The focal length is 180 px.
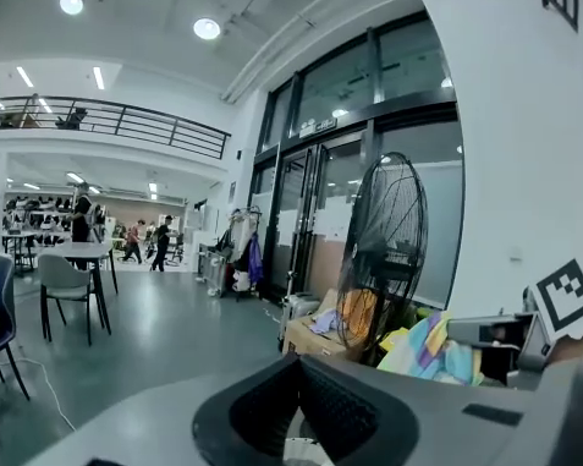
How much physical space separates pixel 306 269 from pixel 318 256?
265mm

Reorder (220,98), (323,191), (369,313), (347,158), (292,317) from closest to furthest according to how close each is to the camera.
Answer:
1. (369,313)
2. (292,317)
3. (347,158)
4. (323,191)
5. (220,98)

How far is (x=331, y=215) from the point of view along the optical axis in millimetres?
2215

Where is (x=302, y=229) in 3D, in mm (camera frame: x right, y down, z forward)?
(149, -52, 2525)

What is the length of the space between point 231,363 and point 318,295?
1.31 meters

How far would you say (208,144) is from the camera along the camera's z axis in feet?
14.45

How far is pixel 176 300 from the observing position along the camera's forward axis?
2.37 metres

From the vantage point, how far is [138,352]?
1071 millimetres

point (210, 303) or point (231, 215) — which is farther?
point (231, 215)

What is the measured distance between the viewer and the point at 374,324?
694 millimetres

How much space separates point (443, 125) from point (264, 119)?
360.1 centimetres

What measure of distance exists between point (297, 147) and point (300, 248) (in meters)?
1.61

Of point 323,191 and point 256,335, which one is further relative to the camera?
point 323,191

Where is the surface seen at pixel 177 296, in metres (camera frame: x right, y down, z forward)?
(-1.791, 0.945, 2.511)

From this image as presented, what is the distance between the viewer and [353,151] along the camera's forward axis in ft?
6.94

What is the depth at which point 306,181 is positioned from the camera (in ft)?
8.48

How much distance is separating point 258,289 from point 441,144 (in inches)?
125.03

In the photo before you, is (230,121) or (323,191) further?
(230,121)

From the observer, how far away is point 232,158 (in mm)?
4241

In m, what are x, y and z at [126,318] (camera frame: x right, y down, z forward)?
(-1.867, 0.883, 1.516)

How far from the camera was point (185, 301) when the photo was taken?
239.1cm

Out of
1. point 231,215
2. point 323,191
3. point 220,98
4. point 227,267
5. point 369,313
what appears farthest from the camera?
point 220,98

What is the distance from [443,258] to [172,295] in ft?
11.32
